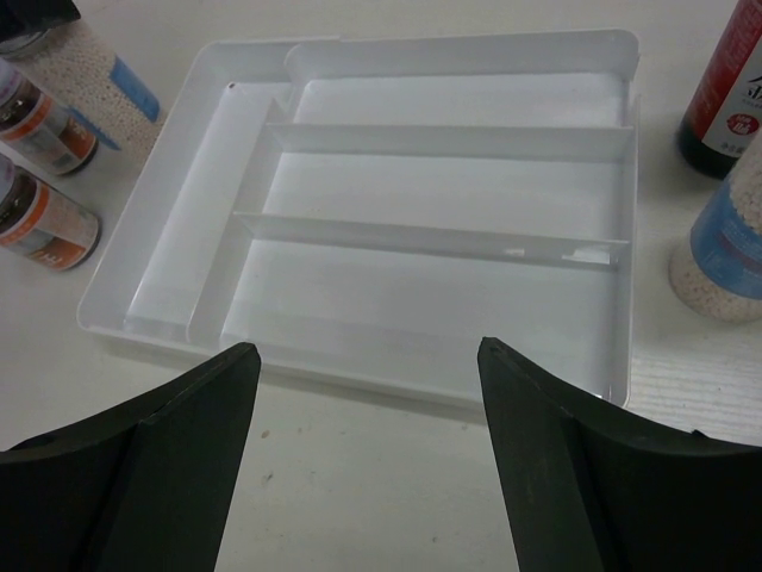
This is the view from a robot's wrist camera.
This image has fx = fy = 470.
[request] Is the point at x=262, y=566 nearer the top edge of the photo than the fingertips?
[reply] No.
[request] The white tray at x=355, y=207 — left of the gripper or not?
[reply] Yes.
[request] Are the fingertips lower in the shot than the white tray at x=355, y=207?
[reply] Yes.
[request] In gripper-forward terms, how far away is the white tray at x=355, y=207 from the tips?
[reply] 19.4 cm forward.
